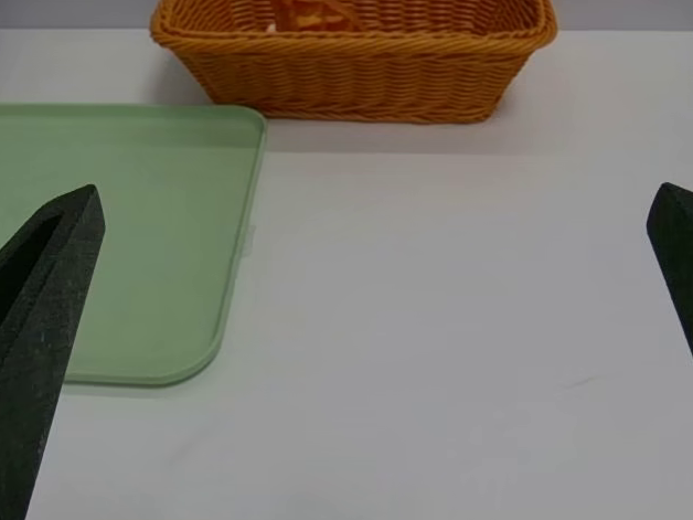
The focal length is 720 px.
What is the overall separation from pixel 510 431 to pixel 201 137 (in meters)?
0.322

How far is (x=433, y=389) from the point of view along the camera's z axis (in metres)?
0.381

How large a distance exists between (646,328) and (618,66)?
0.302 meters

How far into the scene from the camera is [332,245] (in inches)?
18.15

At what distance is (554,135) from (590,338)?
0.658 ft

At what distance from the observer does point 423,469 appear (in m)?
0.347

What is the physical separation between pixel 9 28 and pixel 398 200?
1.523 ft

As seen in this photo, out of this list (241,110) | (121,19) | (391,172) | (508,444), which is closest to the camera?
(508,444)

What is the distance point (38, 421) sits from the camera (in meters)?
0.089

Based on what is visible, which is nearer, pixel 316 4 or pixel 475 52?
pixel 475 52

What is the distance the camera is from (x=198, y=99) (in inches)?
23.32

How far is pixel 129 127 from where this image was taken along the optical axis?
55.7 centimetres

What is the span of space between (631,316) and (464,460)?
0.140 meters

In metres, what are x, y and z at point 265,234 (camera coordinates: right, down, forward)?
(-0.054, -0.017, 0.469)

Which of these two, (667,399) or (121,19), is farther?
(121,19)

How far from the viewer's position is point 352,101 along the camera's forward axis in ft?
1.788

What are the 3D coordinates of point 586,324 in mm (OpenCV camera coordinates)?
(135, 36, 412)

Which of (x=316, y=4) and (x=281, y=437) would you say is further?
(x=316, y=4)

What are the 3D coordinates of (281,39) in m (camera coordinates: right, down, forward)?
(-0.045, -0.151, 0.484)

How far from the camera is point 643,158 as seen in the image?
0.526 m

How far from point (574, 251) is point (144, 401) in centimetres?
27.4

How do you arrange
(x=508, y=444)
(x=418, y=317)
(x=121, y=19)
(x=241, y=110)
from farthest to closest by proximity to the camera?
1. (x=121, y=19)
2. (x=241, y=110)
3. (x=418, y=317)
4. (x=508, y=444)

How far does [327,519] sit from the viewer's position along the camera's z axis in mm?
329
